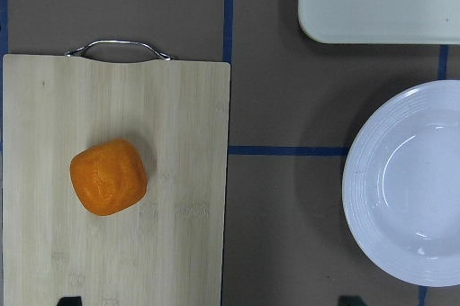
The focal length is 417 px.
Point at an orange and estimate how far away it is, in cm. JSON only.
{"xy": [108, 177], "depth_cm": 38.8}
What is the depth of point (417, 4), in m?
0.457
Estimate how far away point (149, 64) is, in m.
0.452
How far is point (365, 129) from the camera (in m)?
0.435
